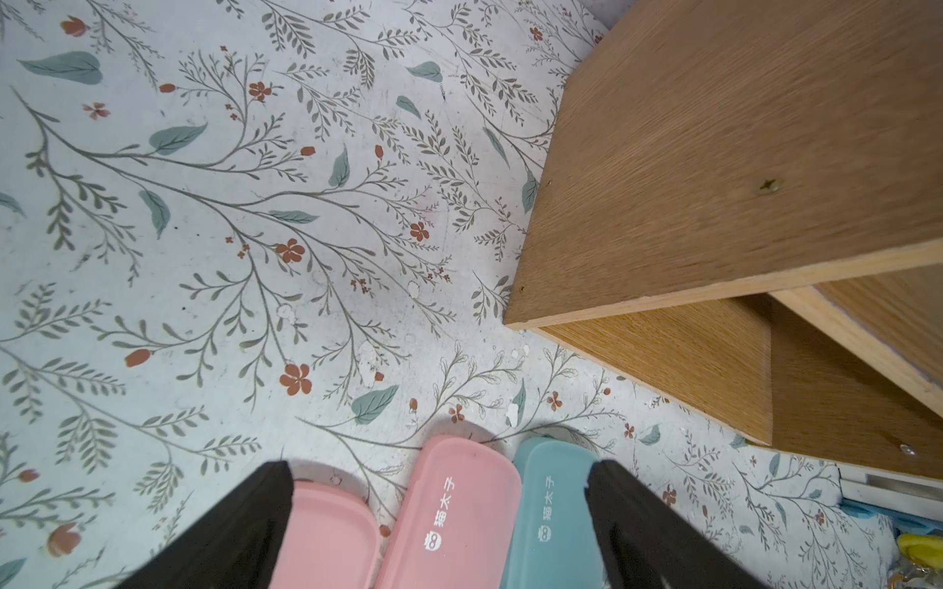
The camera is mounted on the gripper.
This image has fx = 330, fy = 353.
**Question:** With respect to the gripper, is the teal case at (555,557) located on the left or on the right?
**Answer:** To reach the teal case at (555,557), the hand has to go right.

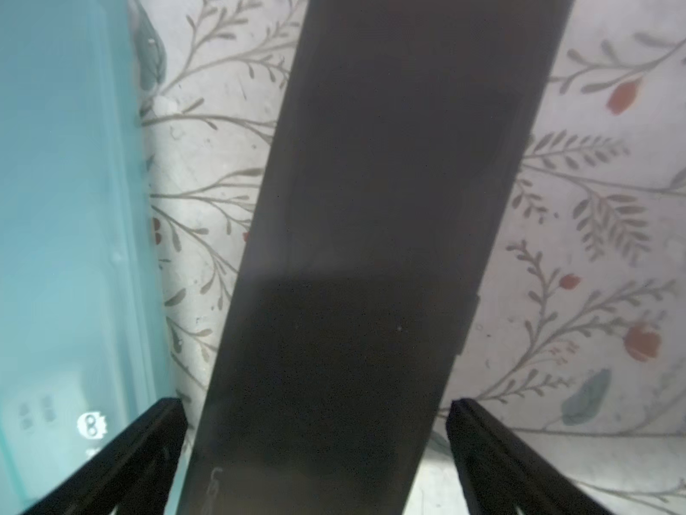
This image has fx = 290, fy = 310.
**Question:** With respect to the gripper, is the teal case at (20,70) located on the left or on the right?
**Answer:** To reach the teal case at (20,70), the hand has to go left.

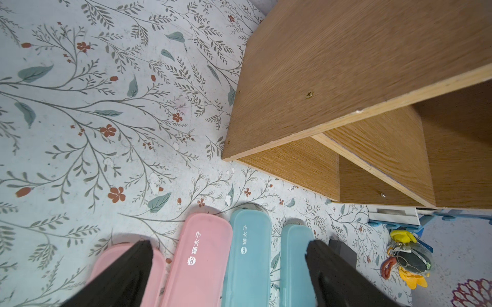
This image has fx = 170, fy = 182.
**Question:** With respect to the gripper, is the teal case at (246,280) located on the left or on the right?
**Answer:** To reach the teal case at (246,280), the hand has to go right.

